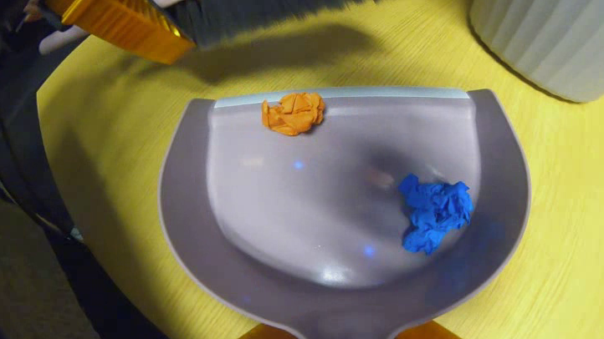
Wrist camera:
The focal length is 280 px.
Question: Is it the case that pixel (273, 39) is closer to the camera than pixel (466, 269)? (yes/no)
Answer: No.

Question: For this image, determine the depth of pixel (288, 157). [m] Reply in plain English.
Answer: Pixel (288, 157) has a depth from the camera of 0.176 meters.

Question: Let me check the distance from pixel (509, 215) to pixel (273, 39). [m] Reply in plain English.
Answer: A string stretched from pixel (509, 215) to pixel (273, 39) would measure 0.271 meters.

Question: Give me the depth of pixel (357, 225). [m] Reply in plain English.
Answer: The z-distance from the camera to pixel (357, 225) is 0.155 meters.

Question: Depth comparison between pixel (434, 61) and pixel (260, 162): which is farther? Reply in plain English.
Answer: Of the two, pixel (434, 61) and pixel (260, 162), the farther is pixel (434, 61).

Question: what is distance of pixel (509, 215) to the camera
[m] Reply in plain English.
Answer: In camera coordinates, pixel (509, 215) has a depth of 0.109 meters.

